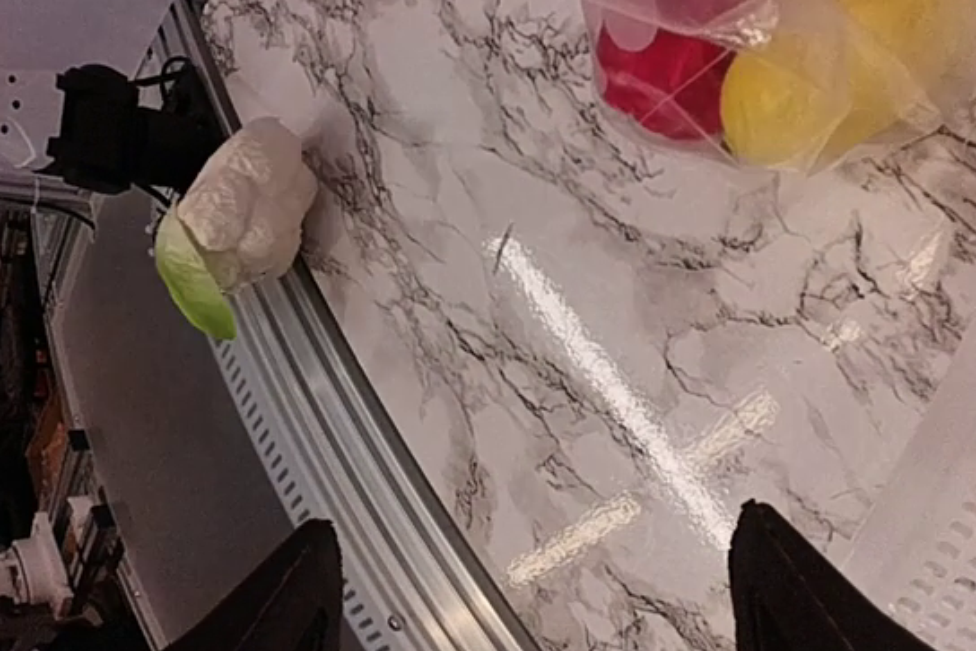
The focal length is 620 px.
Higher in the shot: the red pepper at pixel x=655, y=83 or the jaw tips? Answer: the red pepper at pixel x=655, y=83
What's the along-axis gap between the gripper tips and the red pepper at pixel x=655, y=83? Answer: 15.9 cm
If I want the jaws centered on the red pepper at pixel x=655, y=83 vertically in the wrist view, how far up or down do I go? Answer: up: 4.3 cm
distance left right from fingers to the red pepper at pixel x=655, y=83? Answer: right: 4.8 cm
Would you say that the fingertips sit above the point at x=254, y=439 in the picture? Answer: no
